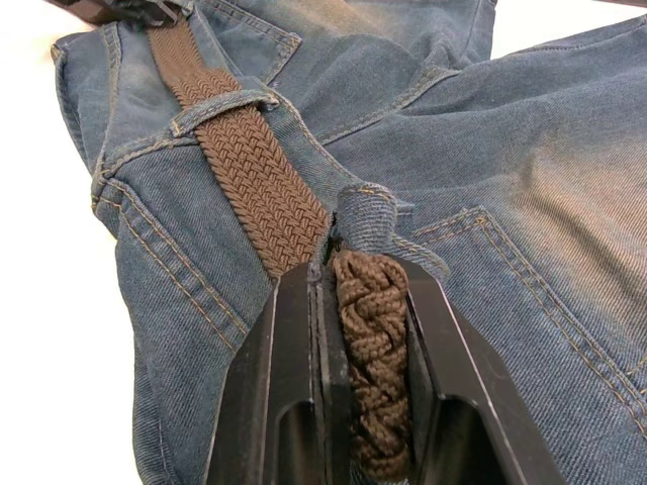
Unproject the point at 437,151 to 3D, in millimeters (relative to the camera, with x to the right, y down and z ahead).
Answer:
(48, -37, 165)

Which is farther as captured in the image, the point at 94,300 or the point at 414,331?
the point at 94,300

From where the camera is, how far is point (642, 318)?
10.9 cm

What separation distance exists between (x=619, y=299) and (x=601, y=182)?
0.230ft

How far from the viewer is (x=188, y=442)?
0.10m

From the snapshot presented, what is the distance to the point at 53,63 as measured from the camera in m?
0.28

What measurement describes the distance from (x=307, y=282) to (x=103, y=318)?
0.339 feet

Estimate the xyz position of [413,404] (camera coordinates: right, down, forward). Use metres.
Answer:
(0.014, 0.026, 0.061)

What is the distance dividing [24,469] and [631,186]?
0.24m

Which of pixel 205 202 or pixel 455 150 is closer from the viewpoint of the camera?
pixel 205 202

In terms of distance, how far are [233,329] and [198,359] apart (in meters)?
0.01

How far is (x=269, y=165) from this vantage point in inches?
5.30

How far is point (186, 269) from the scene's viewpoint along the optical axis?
0.12 meters

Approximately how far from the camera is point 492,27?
28.6 cm

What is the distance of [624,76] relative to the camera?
0.732ft

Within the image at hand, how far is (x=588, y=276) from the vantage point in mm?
122

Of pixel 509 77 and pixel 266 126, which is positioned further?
pixel 509 77

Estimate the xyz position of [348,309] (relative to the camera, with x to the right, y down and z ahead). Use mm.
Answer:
(5, 12, 68)

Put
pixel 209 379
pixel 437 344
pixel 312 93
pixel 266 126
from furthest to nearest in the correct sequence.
pixel 312 93
pixel 266 126
pixel 209 379
pixel 437 344

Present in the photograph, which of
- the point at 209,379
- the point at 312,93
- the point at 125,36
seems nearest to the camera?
the point at 209,379

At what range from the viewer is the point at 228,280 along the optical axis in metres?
0.12

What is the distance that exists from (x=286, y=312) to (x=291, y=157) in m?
0.09
